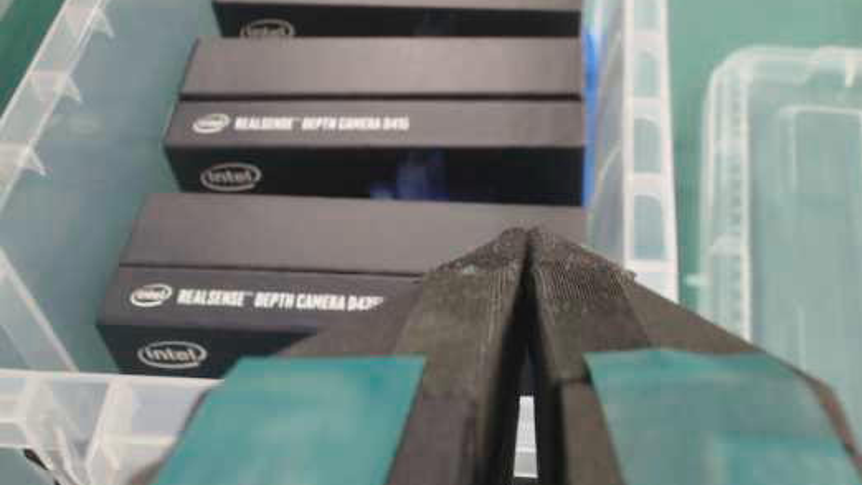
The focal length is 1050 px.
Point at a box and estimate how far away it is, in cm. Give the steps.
Pixel: (489, 129)
Endpoints: (170, 121), (583, 121)
Apparent size = 583 - 170 = 413 px
Actual size: about 14.2 cm
Distance from the camera = focal length * actual size / apparent size = 1050 * 14.2 / 413 = 36.1 cm
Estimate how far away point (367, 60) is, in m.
0.381
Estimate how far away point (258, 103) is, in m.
0.367
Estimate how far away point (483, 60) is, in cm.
38.1
